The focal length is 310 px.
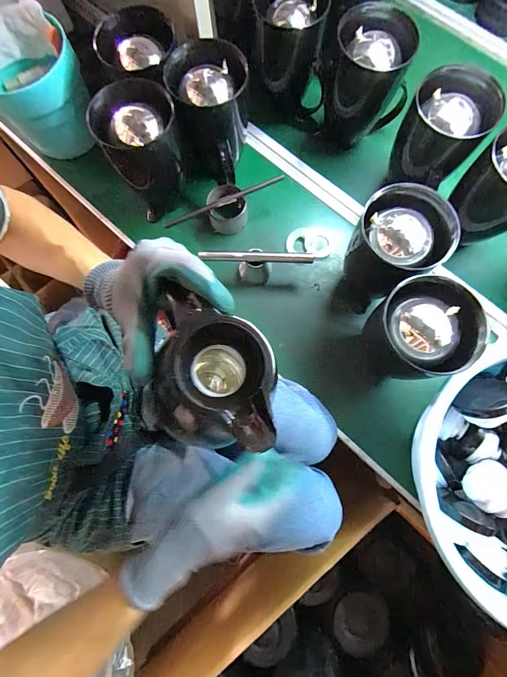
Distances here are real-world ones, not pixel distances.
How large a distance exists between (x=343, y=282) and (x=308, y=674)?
2.487ft

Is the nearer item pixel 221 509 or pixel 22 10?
pixel 221 509

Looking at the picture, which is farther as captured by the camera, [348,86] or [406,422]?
[348,86]

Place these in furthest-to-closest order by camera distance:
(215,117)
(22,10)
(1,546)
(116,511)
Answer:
1. (22,10)
2. (215,117)
3. (116,511)
4. (1,546)

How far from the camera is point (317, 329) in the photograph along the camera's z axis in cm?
59.7

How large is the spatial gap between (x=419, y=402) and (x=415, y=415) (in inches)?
0.92

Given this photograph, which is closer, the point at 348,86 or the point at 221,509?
the point at 221,509

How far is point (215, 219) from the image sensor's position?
1.972ft

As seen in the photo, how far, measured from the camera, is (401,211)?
1.472ft

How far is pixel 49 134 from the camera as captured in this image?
62.6 centimetres

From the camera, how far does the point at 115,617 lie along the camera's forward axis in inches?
10.77

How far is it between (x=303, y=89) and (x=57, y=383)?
2.416ft

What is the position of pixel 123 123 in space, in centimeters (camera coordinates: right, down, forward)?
(-21.1, -34.8, 50.8)

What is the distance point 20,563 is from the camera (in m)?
0.481

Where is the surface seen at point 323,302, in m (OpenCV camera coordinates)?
(0.135, -0.069, 0.603)

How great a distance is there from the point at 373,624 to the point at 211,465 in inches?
20.96

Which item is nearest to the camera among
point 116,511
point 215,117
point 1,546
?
point 1,546

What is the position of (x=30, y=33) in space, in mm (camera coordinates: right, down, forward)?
(-417, -569, 585)

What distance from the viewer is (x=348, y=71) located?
556 mm

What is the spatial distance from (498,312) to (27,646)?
77.7cm

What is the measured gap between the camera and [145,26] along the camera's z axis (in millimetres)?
540

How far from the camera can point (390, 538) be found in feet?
2.298

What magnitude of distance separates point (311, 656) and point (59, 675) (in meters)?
0.570
